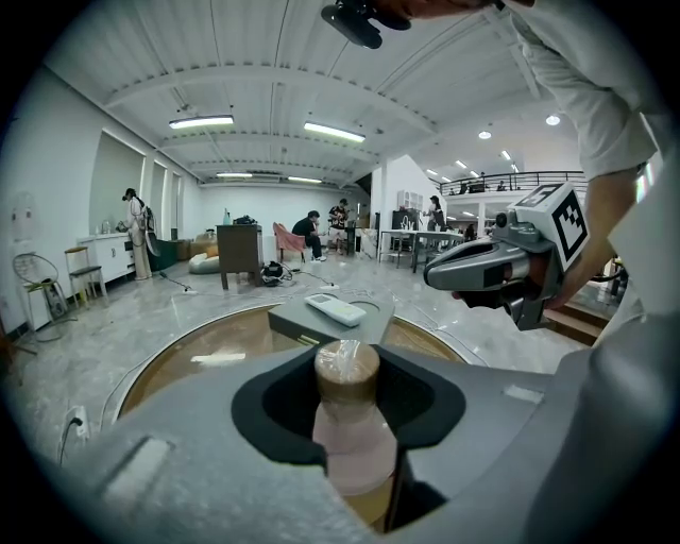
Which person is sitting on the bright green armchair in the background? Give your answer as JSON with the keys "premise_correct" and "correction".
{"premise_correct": false, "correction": "The armchair in the background is pinkish red, not bright green."}
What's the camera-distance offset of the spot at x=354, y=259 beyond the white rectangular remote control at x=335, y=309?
Something like 3.78 meters.
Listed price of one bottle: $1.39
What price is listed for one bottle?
One bottle is listed at $1.39.
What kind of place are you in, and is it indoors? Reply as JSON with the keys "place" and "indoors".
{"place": "large open room with white walls and a shiny tiled floor", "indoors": true}
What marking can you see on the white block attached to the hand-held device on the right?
It has black-and-white square marker patterns, like fiducial tags.
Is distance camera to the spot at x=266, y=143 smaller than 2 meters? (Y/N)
N
